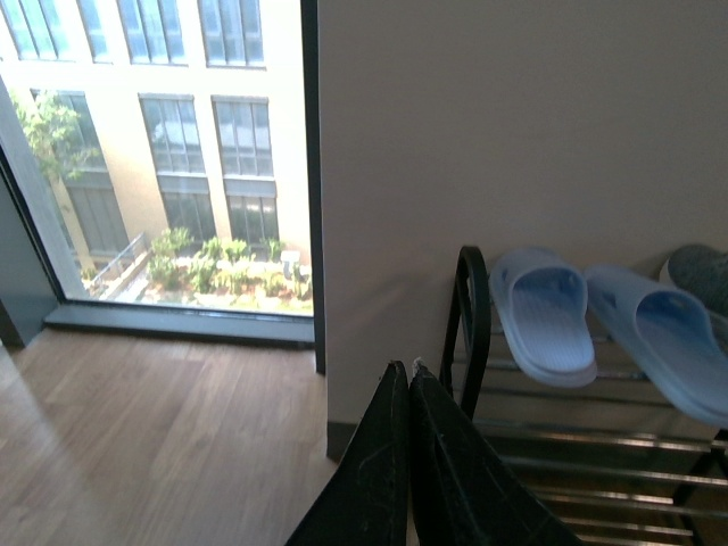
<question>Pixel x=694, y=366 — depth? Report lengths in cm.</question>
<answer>Maybe 40.9 cm.</answer>
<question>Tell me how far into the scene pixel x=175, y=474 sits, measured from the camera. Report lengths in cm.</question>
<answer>Its depth is about 79.3 cm.</answer>
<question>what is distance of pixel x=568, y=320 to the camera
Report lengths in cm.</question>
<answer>Its depth is about 46.2 cm.</answer>
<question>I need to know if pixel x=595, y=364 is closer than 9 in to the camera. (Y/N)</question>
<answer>N</answer>
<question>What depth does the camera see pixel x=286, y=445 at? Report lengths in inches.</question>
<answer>Approximately 33.5 in.</answer>
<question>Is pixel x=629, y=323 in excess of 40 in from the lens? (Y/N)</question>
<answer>N</answer>
